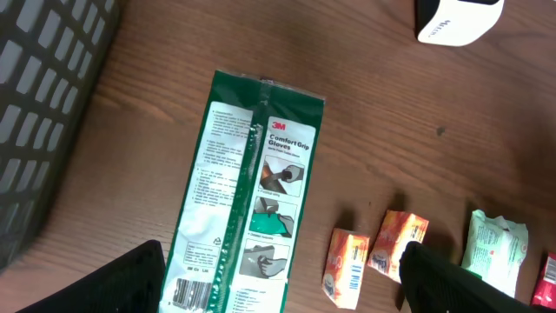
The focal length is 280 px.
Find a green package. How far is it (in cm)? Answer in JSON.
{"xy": [230, 259], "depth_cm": 30.7}
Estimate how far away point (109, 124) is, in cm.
31.2
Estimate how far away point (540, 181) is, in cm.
40.9
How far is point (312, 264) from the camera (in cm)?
33.7
